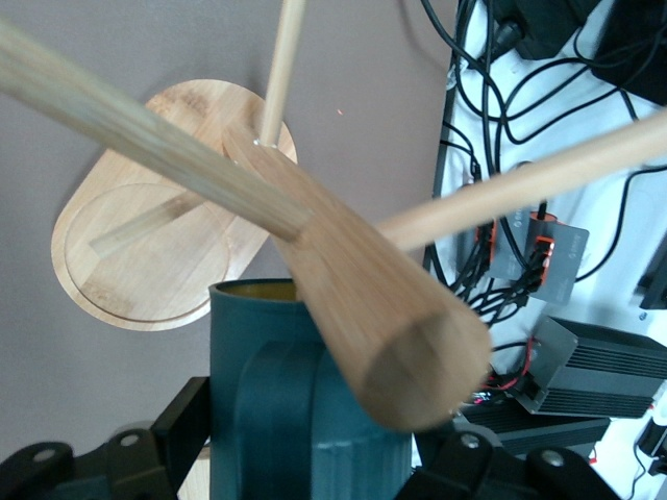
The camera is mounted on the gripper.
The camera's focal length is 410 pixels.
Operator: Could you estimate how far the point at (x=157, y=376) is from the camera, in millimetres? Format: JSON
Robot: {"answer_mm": 376}
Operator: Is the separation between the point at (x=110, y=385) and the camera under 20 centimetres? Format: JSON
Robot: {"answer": false}
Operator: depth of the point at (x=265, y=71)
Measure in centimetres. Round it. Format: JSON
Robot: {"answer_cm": 30}
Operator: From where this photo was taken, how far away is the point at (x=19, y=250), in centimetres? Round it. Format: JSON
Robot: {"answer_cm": 30}
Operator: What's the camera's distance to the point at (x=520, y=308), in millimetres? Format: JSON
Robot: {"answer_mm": 515}
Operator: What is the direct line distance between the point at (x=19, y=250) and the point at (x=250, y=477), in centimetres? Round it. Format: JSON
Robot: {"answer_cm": 29}
